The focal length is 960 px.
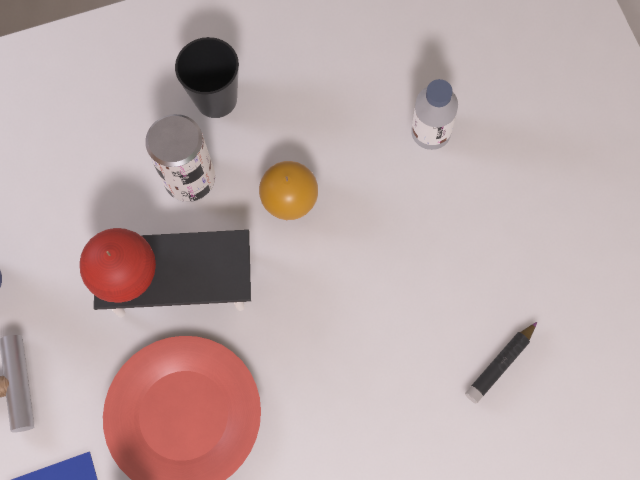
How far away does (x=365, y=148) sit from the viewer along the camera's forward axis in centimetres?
121.7

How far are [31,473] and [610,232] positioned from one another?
29.37 inches

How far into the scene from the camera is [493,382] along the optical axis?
1.105m

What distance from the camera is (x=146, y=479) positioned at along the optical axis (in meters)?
1.081

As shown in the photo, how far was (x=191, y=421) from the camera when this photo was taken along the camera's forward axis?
1110mm

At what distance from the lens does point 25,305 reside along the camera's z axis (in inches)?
45.78

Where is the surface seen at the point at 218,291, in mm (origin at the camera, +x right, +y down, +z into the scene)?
(-117, 59, 1098)

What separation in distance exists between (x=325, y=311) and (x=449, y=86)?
30.4 centimetres

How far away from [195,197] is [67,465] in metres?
0.351

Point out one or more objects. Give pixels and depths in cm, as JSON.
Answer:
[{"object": "hammer", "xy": [16, 383], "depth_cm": 110.7}, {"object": "cup", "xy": [209, 74], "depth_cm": 123.3}]

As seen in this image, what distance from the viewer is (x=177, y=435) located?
3.627ft

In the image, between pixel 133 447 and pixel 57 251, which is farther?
pixel 57 251

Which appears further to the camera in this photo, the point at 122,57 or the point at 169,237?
the point at 122,57

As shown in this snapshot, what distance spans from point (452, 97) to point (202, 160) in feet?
0.999

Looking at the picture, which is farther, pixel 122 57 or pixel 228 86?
pixel 122 57

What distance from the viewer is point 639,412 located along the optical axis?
1105 mm

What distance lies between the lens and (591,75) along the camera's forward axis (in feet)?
4.072

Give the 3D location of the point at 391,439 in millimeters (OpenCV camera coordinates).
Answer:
(82, 230, 1102)
